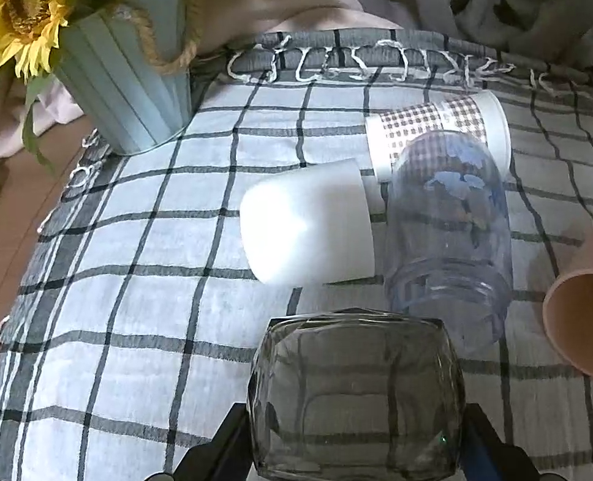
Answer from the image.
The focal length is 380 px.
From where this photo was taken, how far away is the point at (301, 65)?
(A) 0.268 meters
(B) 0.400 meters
B
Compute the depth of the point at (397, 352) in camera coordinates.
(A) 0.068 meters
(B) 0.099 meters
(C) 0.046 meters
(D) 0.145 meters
B
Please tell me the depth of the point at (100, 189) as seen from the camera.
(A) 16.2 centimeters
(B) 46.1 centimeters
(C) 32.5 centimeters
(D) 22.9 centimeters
C
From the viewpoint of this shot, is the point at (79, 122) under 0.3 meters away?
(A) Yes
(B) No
B
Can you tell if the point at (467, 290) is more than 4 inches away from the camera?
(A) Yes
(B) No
A
